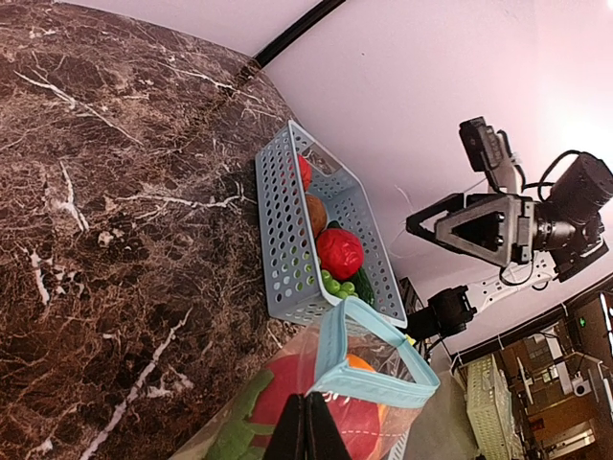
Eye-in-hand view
[request] Measure how far the surface at column 575, row 290 and the surface at column 255, row 274 are from each other.
[reply] about 82.8 centimetres
[request] Depth estimate for the surface at column 92, row 243, please.
[reply] about 23.0 centimetres
[request] Which of these is closer to the viewer: the surface at column 255, row 274 or the surface at column 316, row 131?
[reply] the surface at column 255, row 274
[request] how far away is the surface at column 574, row 244 from the camera in this shot
[reply] about 29.3 centimetres
[request] How far does the camera sit from the surface at column 575, row 290?
[reply] about 63.9 centimetres
[request] Find which of the surface at column 375, row 56 and the surface at column 519, row 198 lies farther from the camera.
[reply] the surface at column 375, row 56
[request] what's the real distance the surface at column 316, row 131 to the surface at column 92, row 243
[reply] about 70.9 centimetres
